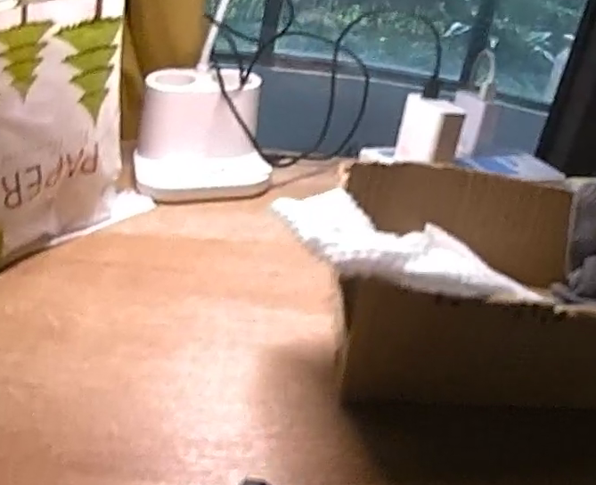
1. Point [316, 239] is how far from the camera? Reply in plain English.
Estimated at 7.4 inches.
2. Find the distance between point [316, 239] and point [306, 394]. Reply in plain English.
I get 3.2 inches.
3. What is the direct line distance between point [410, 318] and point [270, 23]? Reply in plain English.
About 16.4 inches, straight-line.
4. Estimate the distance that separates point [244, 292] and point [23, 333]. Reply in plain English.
My estimate is 4.8 inches.
